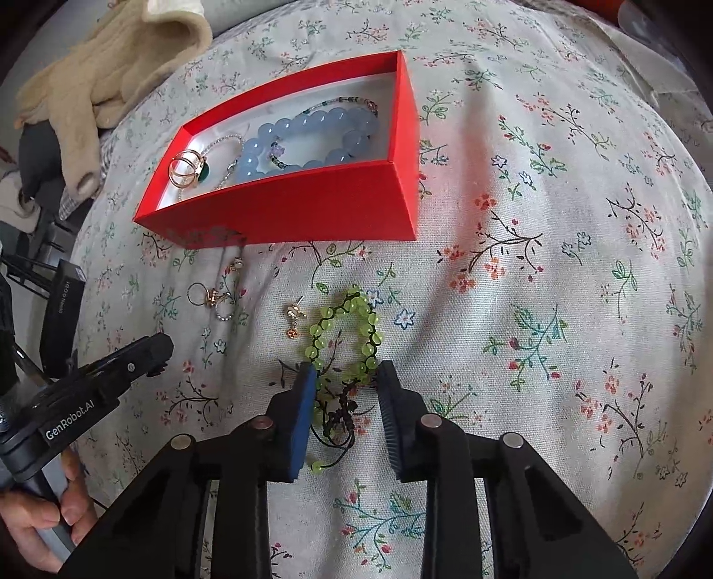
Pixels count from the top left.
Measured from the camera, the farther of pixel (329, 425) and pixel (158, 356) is pixel (158, 356).
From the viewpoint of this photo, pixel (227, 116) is 6 in away.
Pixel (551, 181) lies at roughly 5 in from the camera.
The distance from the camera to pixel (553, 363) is 4 in.
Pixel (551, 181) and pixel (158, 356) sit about 10 in from each other.
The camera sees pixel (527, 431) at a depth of 4 in.
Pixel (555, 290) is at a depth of 4 in.
